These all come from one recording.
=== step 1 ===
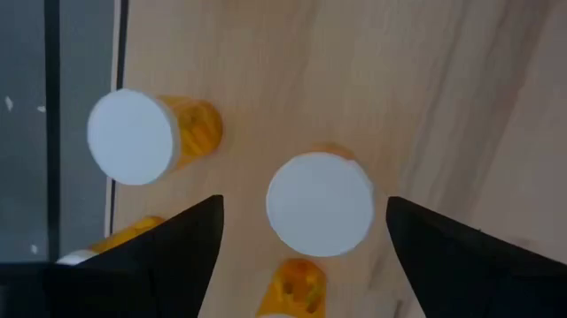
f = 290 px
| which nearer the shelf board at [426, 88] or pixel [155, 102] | pixel [155, 102] |
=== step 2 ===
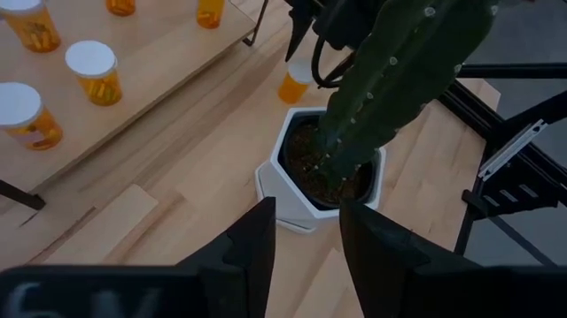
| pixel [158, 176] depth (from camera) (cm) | 38 |
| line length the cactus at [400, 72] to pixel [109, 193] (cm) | 36 |
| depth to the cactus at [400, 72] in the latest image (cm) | 18 |
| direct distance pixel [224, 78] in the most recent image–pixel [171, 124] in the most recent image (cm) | 12 |
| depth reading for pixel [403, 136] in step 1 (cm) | 21 |
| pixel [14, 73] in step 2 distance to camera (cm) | 33 |
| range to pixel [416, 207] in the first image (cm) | 9 |
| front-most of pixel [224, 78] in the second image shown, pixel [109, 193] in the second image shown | pixel [109, 193] in the second image shown |
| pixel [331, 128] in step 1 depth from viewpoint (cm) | 17 |
